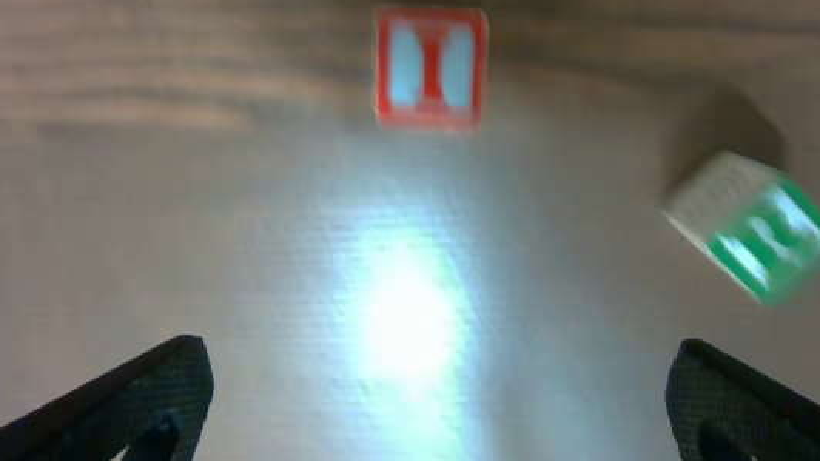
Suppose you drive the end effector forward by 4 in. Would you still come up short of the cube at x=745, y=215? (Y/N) N
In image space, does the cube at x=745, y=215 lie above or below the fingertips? In the 2D image, the cube at x=745, y=215 is above the fingertips.
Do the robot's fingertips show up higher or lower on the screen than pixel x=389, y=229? In the photo, the robot's fingertips appear lower than pixel x=389, y=229.
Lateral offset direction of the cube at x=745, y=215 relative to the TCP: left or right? Easy: right.
